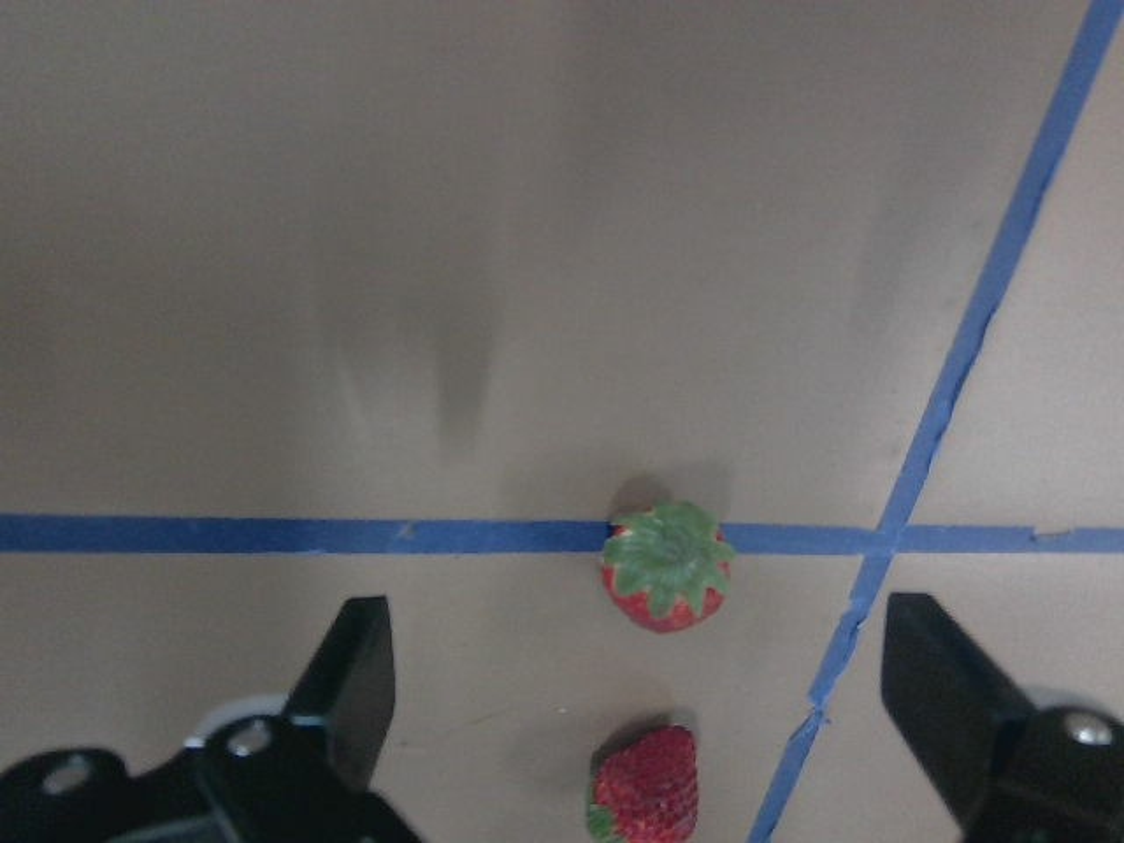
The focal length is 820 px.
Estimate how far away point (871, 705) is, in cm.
27.3
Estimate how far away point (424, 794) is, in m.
0.239
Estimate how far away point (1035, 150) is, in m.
0.194
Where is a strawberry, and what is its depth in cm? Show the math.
Position in the image: (664, 561)
Opposite edges: (607, 586), (731, 547)
Size in the image = √((731 - 607)² + (586 - 547)²) = 130 px
Physical size ≈ 3.1 cm
Distance from the camera = focal length · physical size / size in the image = 820 · 3.1 / 130 = 19.6 cm
